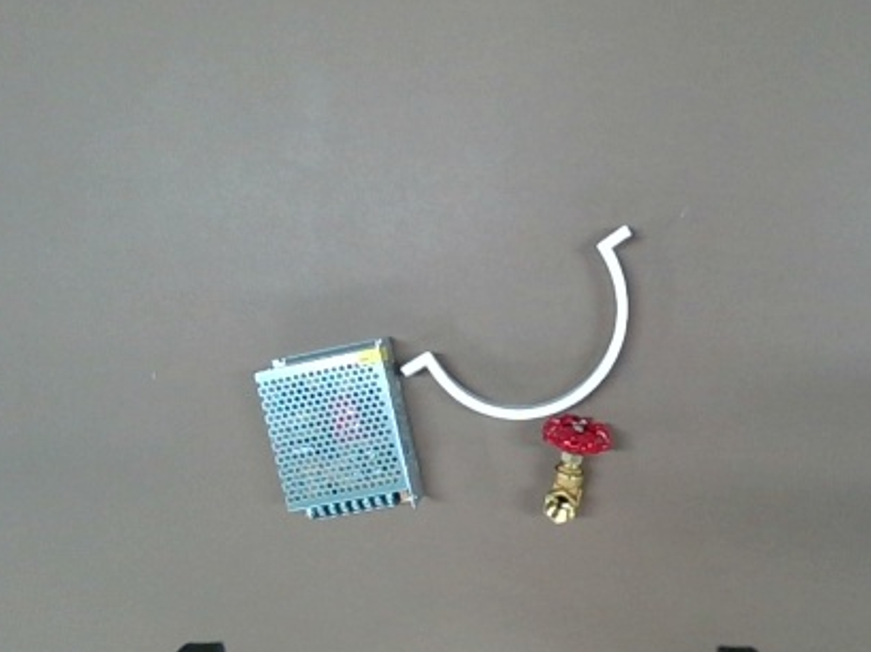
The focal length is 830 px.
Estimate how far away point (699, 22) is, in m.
0.59
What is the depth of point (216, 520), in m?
0.68
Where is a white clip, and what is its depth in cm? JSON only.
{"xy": [426, 361], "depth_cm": 61.7}
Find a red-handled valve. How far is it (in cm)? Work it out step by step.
Position in the image: (569, 433)
Opposite edges: (578, 416), (578, 510)
Size in pixels = 510 − 416 = 94 px
Actual size ≈ 7.0 cm
Distance from the camera = focal length × actual size / size in pixels = 830 × 7.0 / 94 = 61.8 cm
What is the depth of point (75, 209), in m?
0.65
